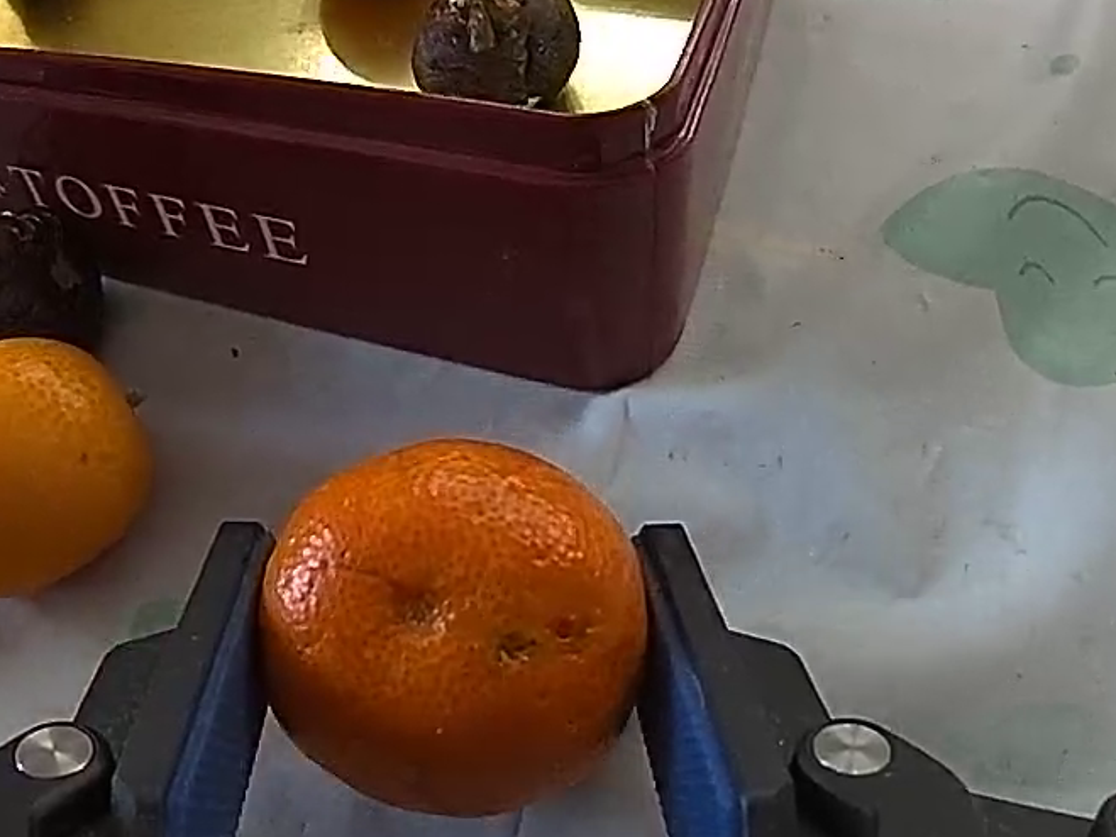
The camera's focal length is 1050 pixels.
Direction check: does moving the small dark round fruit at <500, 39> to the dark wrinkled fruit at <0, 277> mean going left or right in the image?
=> left
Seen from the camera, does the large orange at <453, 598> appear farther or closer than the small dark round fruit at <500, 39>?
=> closer
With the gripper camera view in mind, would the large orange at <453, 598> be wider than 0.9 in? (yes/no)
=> yes
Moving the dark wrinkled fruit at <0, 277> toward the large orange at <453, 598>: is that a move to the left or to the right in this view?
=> right
